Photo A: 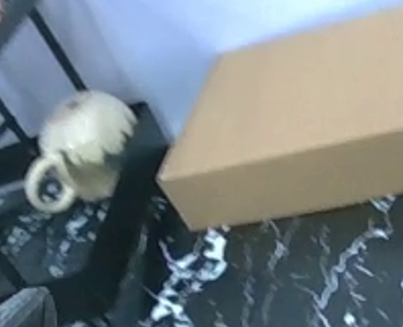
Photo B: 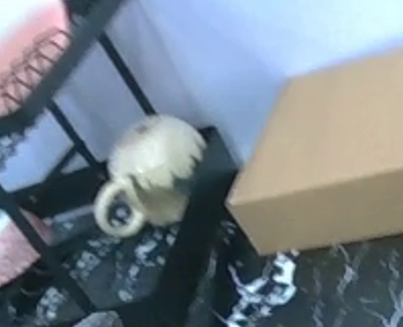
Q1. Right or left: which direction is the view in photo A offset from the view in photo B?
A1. right

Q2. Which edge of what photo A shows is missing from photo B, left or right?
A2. right

